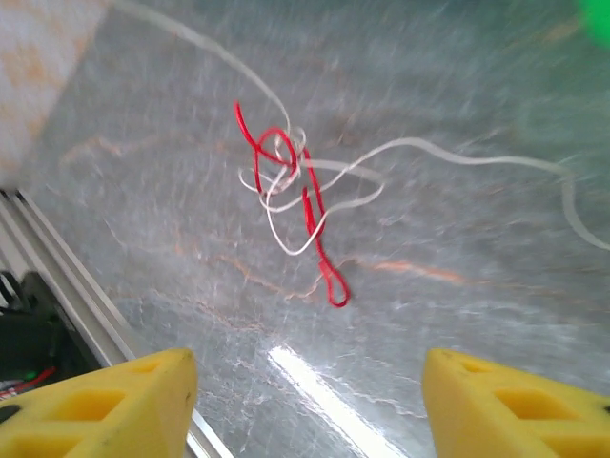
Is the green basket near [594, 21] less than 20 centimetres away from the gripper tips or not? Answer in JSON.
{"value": false}
